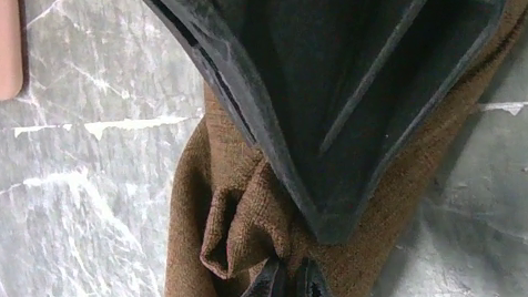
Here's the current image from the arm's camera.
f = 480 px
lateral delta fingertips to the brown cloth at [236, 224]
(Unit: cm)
1.7 centimetres left

